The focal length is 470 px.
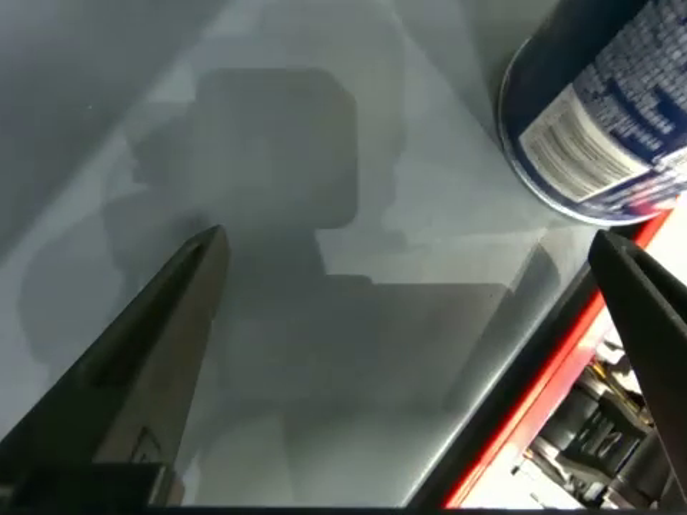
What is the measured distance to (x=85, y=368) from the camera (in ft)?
0.272

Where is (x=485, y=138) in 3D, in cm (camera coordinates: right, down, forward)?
(4.5, -3.8, 14.7)

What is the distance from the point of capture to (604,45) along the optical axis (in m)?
0.093

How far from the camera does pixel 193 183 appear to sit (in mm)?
151

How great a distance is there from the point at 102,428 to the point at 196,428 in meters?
0.074

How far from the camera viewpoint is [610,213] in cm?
13.1

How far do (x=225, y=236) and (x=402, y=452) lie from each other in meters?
0.081

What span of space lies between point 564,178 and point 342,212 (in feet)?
0.213

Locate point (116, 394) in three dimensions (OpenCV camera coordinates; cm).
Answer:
(-3.7, 2.2, 7.9)

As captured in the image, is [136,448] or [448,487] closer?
[136,448]

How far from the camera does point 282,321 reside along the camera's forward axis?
0.145m

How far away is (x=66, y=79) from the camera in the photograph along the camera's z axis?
0.157m

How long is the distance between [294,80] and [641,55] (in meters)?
0.100

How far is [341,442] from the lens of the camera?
139 mm

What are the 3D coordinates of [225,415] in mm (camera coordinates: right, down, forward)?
(-35, 47, 142)

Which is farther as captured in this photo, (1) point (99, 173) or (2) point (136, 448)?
(1) point (99, 173)

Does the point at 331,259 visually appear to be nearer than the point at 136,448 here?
No

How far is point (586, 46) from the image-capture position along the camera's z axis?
98mm

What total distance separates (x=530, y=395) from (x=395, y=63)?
112 millimetres

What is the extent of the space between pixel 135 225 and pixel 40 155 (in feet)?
0.124

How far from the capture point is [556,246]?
0.465ft
